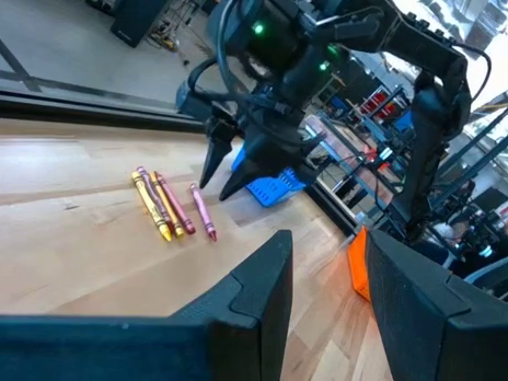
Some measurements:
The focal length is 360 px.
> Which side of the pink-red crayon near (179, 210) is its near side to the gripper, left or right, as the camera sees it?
Right
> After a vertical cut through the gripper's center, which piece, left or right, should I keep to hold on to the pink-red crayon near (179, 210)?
Left
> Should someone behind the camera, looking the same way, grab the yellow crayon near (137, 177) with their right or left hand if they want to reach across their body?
Right
